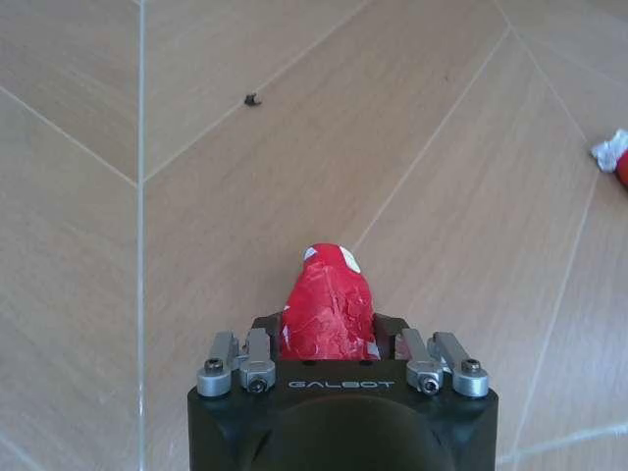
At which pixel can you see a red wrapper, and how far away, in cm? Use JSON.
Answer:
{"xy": [328, 311], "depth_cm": 17.8}

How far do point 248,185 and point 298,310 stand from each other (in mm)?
116

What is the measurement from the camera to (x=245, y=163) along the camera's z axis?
0.898ft

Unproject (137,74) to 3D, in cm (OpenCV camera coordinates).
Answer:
(-13.1, -12.6, 29.0)

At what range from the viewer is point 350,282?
0.613 ft

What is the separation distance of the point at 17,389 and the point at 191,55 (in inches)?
10.22

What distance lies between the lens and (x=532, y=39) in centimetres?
41.8

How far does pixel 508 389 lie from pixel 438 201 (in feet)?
0.449

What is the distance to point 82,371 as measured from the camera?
0.643ft

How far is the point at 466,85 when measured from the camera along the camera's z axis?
1.188ft

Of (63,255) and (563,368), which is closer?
(63,255)

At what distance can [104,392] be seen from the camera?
19.4cm

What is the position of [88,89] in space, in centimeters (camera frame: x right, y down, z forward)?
(-16.0, -10.8, 27.6)

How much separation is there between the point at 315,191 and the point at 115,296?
14.4cm

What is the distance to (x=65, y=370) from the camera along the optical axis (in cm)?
19.5

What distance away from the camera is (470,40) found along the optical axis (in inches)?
15.57

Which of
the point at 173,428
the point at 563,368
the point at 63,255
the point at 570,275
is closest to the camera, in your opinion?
the point at 173,428

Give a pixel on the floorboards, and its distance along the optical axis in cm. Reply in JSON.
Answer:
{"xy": [197, 197], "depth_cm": 25.4}

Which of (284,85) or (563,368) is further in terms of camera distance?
(284,85)
